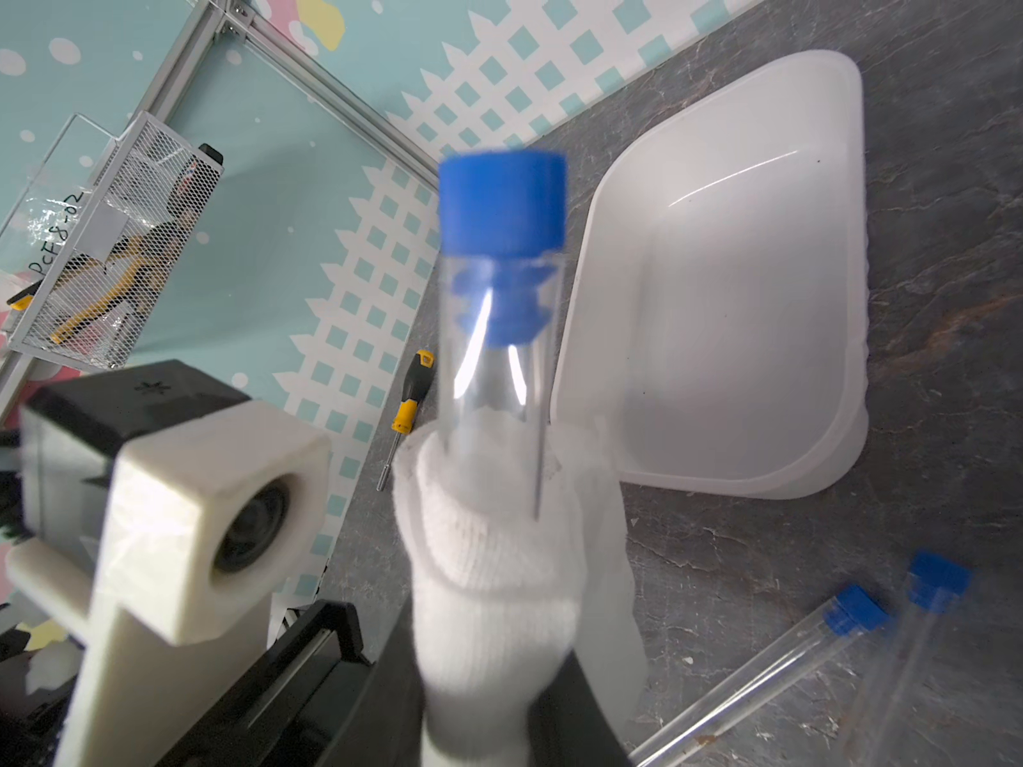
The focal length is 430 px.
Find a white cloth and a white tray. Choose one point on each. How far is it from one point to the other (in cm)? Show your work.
White cloth: at (522, 587), depth ≈ 6.6 cm
White tray: at (713, 355), depth ≈ 28.9 cm
Difference across the image ≈ 16.1 cm
Depth difference = 28.9 - 6.6 = 22.3 cm
Distance = √(difference across the image² + depth difference²) = √(16.1² + 22.3²) = 27.5 cm
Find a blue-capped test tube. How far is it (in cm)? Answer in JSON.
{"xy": [850, 616], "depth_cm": 18.8}
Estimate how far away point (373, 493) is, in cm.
59.3
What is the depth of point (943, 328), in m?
0.21
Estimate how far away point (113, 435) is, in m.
0.07
